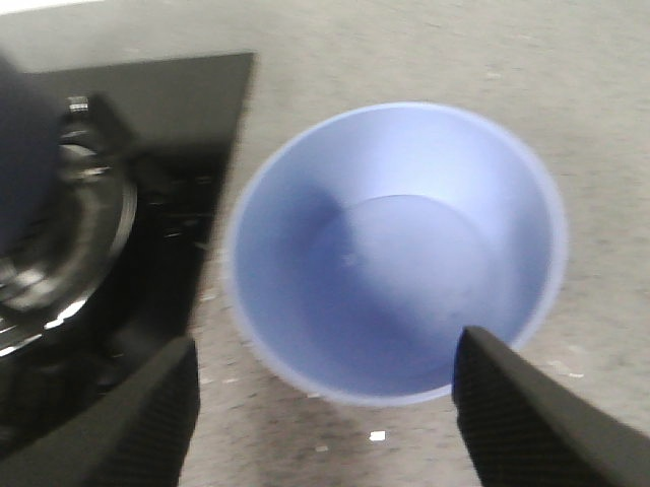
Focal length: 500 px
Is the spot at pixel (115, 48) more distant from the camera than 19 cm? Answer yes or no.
Yes
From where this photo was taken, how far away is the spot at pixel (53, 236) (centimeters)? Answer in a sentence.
Seen from the camera, the spot at pixel (53, 236) lies at a depth of 32.0 cm.
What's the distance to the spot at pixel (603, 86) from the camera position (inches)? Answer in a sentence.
From where the picture was taken, the spot at pixel (603, 86) is about 12.6 in away.
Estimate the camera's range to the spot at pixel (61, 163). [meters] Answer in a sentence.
In camera coordinates, the spot at pixel (61, 163) has a depth of 0.293 m.
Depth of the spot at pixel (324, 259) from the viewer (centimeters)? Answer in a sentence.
The spot at pixel (324, 259) has a depth from the camera of 28.9 cm.
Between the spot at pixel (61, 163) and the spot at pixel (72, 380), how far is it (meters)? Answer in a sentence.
The spot at pixel (72, 380) and the spot at pixel (61, 163) sit about 0.127 m from each other.
